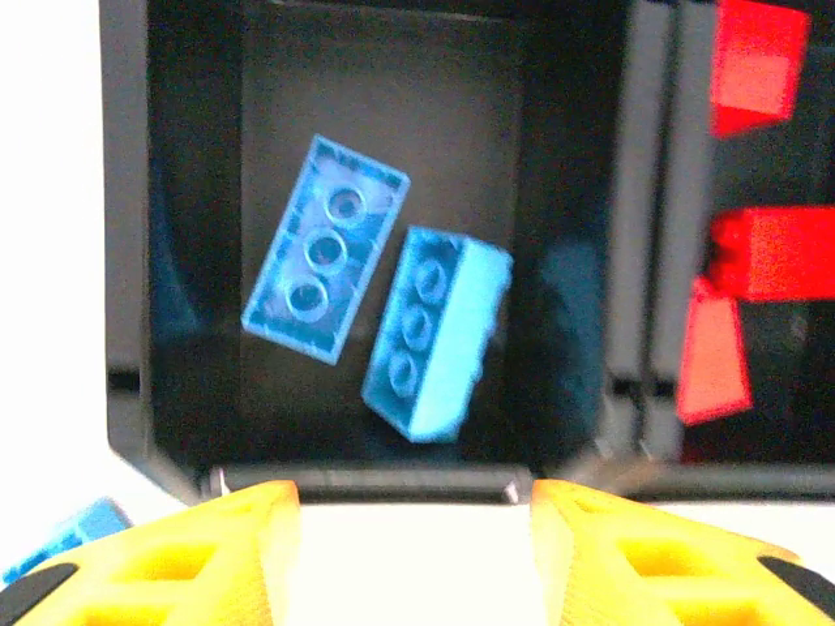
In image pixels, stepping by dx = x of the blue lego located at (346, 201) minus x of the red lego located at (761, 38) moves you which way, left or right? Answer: left
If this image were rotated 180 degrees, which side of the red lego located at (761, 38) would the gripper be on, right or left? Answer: right
